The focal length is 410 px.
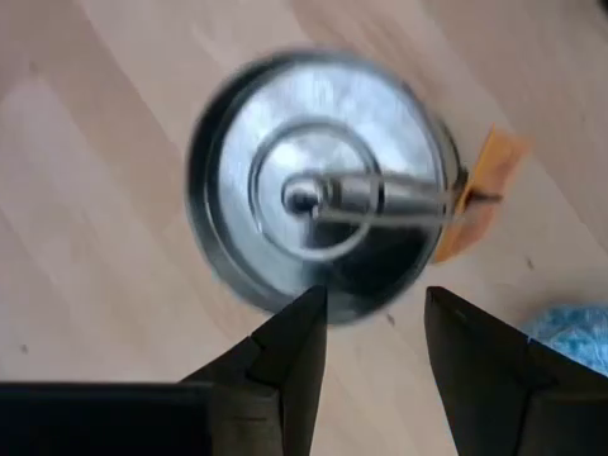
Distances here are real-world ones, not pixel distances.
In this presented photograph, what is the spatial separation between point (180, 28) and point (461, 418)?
226 mm

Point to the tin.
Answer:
[323, 184]

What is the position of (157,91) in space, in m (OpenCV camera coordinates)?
(-0.081, -0.076, 0.235)

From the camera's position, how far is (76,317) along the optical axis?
11.39 inches

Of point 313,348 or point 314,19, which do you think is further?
point 314,19

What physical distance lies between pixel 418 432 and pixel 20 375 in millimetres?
296

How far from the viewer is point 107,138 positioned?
25.4 centimetres

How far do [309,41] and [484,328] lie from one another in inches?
6.57

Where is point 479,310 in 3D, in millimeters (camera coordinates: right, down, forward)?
(38, 18, 86)

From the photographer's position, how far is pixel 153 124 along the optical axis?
240 mm

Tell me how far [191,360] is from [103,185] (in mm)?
120

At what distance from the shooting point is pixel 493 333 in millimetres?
74

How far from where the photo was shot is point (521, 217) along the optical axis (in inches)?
6.85

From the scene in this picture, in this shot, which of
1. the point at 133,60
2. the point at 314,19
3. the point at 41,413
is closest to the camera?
the point at 41,413

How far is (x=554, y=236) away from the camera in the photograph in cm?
17.0

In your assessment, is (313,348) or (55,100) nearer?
(313,348)

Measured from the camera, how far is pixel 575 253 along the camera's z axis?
16.8 cm

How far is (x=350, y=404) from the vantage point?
0.221 m
